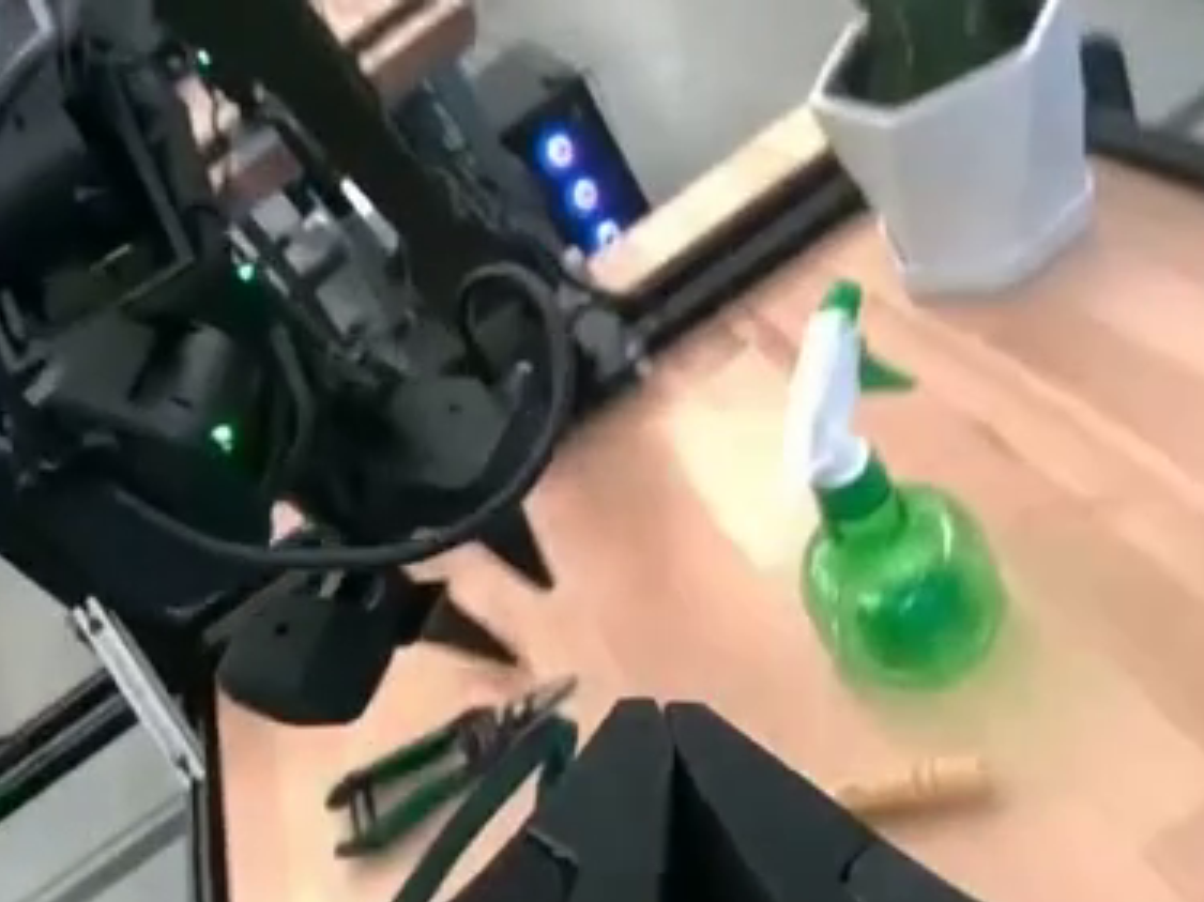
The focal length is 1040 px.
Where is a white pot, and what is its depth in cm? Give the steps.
Position in the image: (968, 162)
Endpoints: (842, 164), (1082, 139)
Size in pixels = √((1082 − 842)² + (164 − 139)²) = 241 px
Actual size ≈ 13.2 cm
Depth = focal length × actual size / size in pixels = 1040 × 13.2 / 241 = 57.0 cm
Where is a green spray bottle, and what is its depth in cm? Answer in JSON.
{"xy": [903, 589], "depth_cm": 46.3}
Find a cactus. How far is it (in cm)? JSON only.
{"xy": [923, 49], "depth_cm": 55.3}
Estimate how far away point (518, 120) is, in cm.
226.7
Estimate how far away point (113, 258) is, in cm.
31.2
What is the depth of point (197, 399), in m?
0.290
